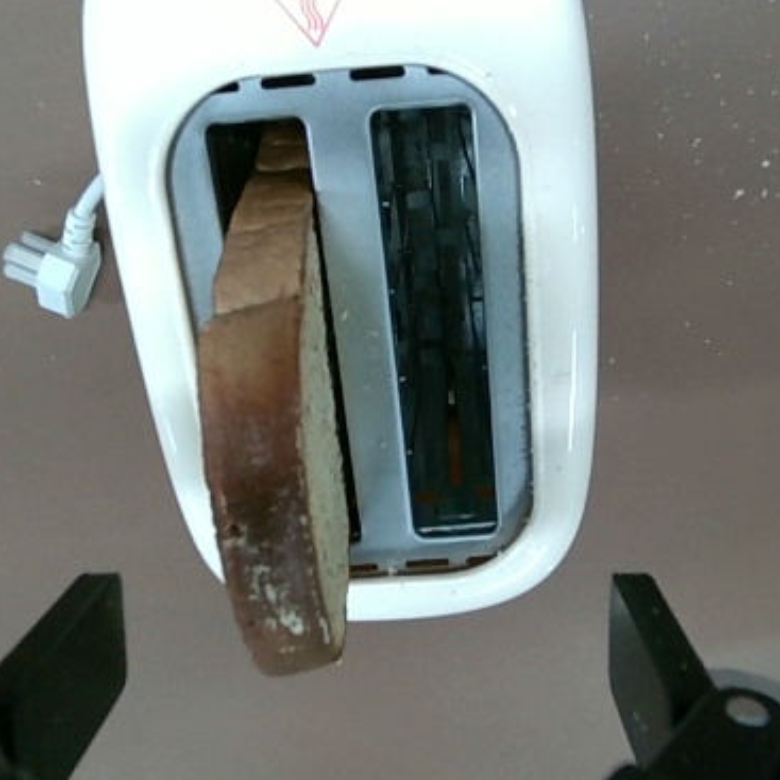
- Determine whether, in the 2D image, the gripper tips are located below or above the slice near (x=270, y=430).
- Below.
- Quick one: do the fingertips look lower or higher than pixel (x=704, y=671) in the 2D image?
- Higher.
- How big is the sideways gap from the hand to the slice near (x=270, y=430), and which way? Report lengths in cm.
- 1.8 centimetres to the left.
